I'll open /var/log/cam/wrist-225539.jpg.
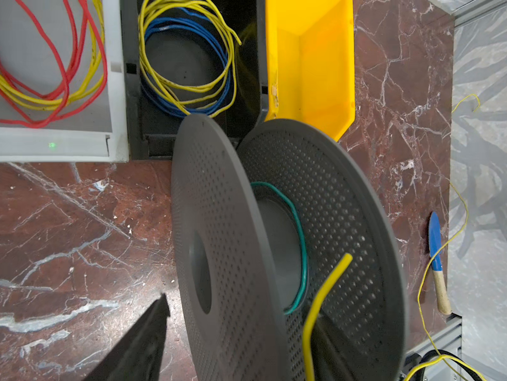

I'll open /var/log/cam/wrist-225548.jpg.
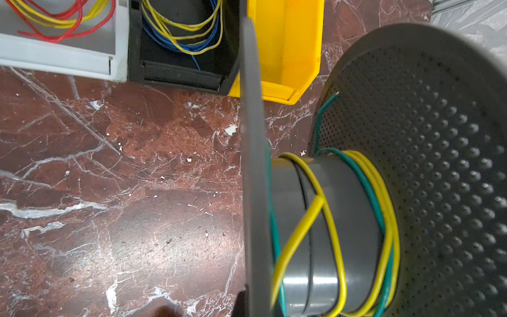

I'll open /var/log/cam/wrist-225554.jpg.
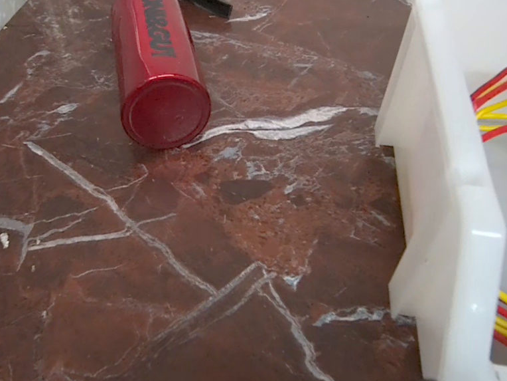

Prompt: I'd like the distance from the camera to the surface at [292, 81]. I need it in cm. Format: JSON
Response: {"estimate_cm": 28.8}

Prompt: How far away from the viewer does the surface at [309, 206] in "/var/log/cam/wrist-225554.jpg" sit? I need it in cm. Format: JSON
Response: {"estimate_cm": 23.0}

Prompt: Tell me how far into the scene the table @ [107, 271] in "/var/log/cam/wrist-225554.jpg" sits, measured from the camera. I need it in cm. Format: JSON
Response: {"estimate_cm": 20.1}

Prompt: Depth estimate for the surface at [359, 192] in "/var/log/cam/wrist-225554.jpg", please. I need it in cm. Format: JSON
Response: {"estimate_cm": 23.7}

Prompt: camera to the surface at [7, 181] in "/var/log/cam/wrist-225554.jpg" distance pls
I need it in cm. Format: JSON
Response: {"estimate_cm": 22.7}

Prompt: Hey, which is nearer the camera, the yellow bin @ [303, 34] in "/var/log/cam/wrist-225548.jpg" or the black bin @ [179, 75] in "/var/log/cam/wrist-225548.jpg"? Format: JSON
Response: {"estimate": "black bin"}

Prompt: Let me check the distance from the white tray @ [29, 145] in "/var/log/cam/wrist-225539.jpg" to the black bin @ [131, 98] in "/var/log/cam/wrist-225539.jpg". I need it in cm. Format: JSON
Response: {"estimate_cm": 8.6}

